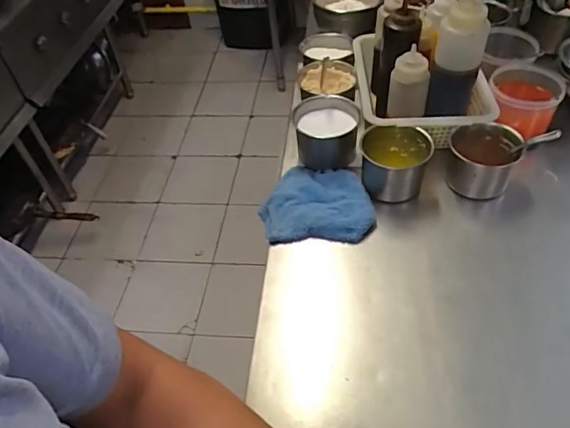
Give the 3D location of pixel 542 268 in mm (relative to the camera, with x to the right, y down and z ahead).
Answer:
(376, 80, 674)

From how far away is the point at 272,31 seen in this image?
264.3 centimetres

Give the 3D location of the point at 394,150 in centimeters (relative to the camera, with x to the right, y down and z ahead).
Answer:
(18.7, -10.8, 80.3)

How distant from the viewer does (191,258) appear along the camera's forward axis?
6.227 feet

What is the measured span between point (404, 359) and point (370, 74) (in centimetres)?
64.0

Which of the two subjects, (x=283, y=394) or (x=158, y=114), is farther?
(x=158, y=114)

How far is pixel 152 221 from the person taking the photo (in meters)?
2.062

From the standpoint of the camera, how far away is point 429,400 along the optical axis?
568mm

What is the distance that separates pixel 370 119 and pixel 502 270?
33.8 cm

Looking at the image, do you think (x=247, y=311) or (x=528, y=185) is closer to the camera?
(x=528, y=185)

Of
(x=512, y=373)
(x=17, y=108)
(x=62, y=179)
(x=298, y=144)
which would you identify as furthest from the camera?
(x=62, y=179)

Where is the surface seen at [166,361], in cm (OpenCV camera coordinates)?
(-10.2, 12.8, 41.5)

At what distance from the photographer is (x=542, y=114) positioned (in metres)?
0.832

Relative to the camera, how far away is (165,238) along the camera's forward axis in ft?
6.536

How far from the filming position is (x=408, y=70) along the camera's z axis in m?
0.805

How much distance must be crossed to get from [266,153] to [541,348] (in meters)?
1.762

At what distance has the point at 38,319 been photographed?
308 mm

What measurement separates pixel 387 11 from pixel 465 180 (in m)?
0.364

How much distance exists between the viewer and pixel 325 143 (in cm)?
87.2

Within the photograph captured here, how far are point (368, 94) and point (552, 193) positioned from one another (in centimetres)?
42.3

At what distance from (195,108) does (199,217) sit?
0.786 meters

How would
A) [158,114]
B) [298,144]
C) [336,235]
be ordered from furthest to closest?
[158,114], [298,144], [336,235]

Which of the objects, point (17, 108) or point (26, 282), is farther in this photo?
point (17, 108)
